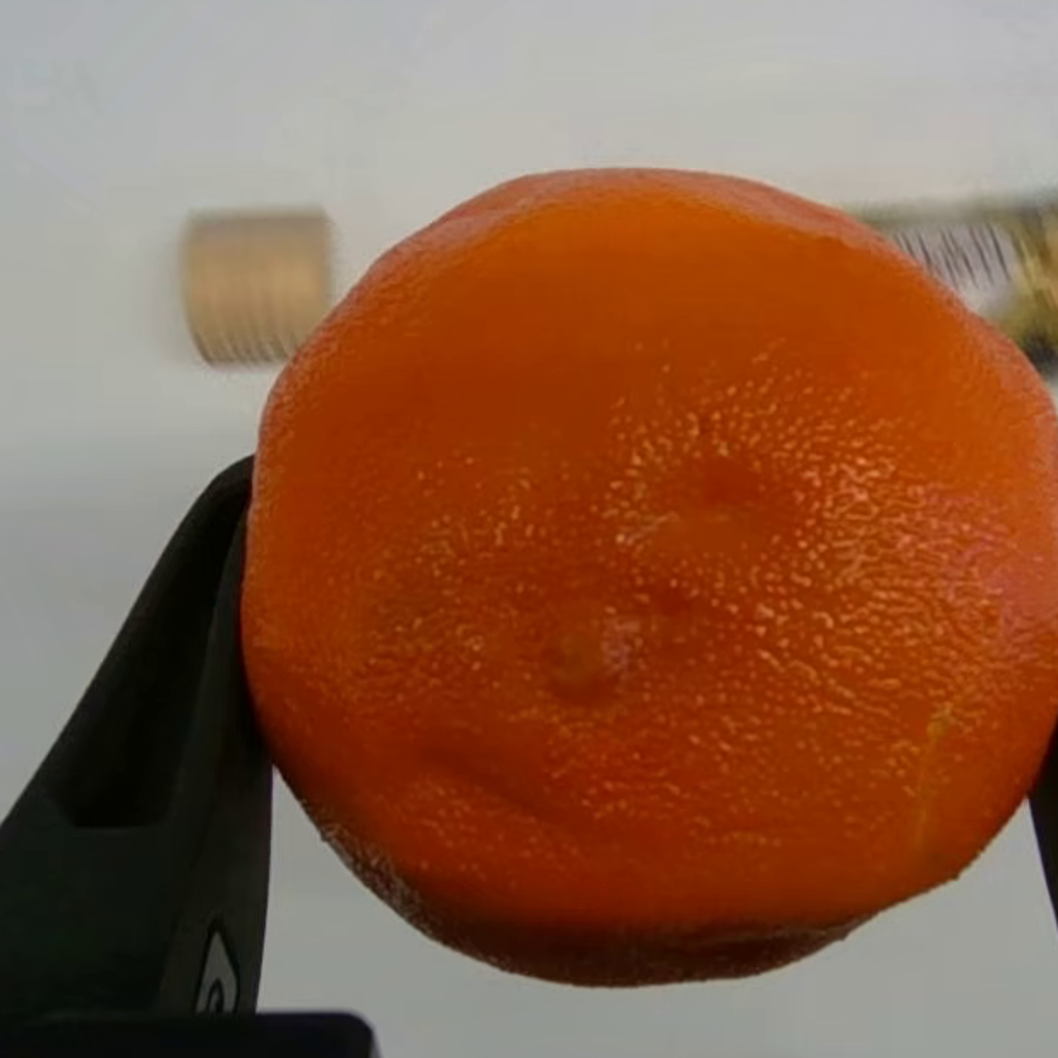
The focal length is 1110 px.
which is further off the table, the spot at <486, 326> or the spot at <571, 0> spot at <486, 326>
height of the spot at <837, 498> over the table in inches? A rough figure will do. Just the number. 8
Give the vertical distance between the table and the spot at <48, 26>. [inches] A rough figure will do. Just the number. 0
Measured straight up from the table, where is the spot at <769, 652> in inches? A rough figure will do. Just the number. 8
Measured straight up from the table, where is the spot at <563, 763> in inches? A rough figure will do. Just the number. 8
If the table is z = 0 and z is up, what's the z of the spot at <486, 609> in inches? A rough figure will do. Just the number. 8
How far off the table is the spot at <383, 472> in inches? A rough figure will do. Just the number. 8
